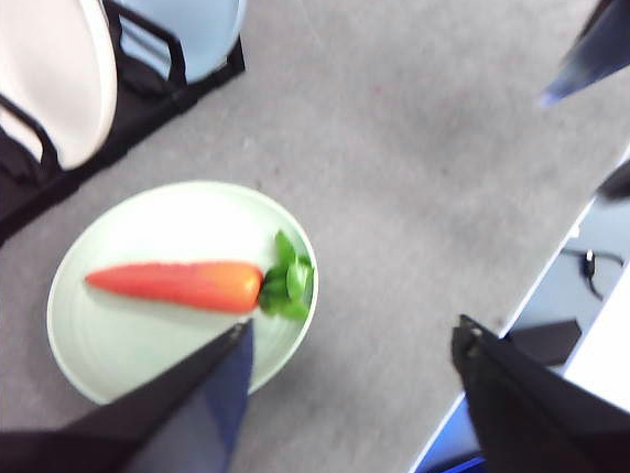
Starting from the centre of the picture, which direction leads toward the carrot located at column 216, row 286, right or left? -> left
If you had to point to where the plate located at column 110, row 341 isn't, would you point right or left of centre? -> right
